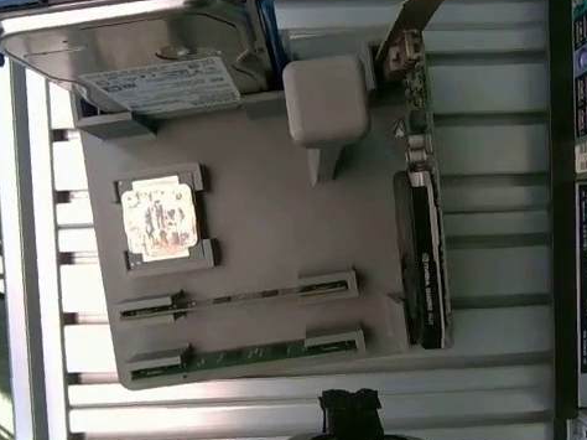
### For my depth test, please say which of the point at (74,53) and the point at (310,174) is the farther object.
From the camera's viewpoint, the farther of the point at (74,53) and the point at (310,174) is the point at (310,174).

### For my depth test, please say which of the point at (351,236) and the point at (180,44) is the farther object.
From the camera's viewpoint, the farther of the point at (351,236) and the point at (180,44) is the point at (351,236).

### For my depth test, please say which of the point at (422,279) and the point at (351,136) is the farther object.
From the camera's viewpoint, the farther of the point at (422,279) and the point at (351,136) is the point at (422,279).

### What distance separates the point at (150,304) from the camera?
The camera is separated from the point at (150,304) by 11.6 inches.

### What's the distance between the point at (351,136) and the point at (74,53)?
Between the point at (351,136) and the point at (74,53), the distance is 4.5 inches.

